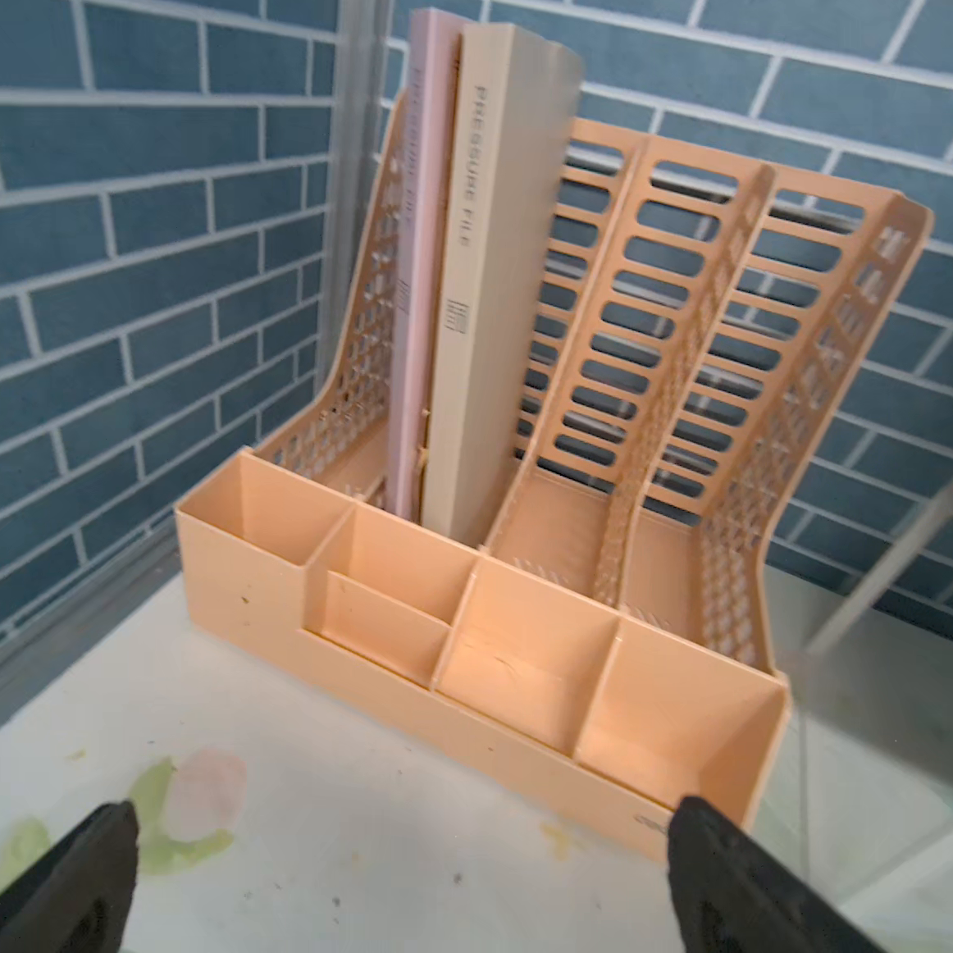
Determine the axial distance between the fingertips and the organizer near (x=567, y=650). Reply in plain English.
Roughly 18.0 centimeters.

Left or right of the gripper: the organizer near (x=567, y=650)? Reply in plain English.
Hmm, right.

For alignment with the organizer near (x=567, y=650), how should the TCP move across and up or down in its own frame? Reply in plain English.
The gripper should go 9.5 centimeters right and 12.9 centimeters down.

